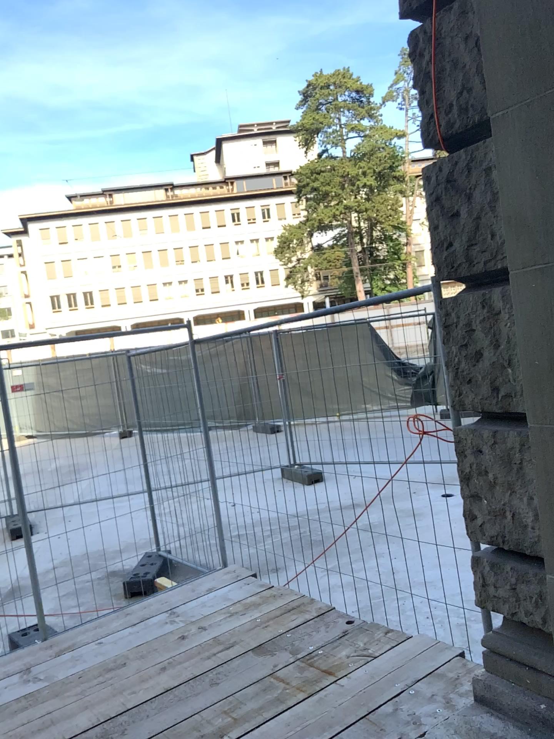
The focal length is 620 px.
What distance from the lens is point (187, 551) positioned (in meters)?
4.98

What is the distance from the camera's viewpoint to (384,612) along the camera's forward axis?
3977 mm

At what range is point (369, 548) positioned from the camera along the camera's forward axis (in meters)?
4.87

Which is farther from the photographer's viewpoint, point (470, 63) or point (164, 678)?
point (164, 678)

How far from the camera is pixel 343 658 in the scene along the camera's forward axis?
2.90m

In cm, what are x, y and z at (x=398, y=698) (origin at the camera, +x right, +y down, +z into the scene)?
(50, 138, 253)

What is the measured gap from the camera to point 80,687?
2984 millimetres

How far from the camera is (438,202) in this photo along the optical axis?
2.27 m

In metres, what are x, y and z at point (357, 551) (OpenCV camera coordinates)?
(0.65, 1.50, 4.86)

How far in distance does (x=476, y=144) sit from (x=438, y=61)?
0.37m

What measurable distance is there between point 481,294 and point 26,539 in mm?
3014

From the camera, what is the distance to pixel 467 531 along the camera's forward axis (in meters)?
2.37

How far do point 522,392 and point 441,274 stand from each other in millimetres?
585

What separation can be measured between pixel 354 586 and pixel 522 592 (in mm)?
2309

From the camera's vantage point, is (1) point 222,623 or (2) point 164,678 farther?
(1) point 222,623

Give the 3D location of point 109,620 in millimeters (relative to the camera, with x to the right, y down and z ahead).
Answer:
(-994, 1551, 3689)

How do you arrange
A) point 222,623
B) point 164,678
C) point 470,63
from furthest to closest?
point 222,623 → point 164,678 → point 470,63

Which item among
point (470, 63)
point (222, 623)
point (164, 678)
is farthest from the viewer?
point (222, 623)

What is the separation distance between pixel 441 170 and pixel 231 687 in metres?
2.38

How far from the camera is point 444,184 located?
7.37ft

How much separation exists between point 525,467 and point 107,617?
277 centimetres

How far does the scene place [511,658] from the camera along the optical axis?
231 cm
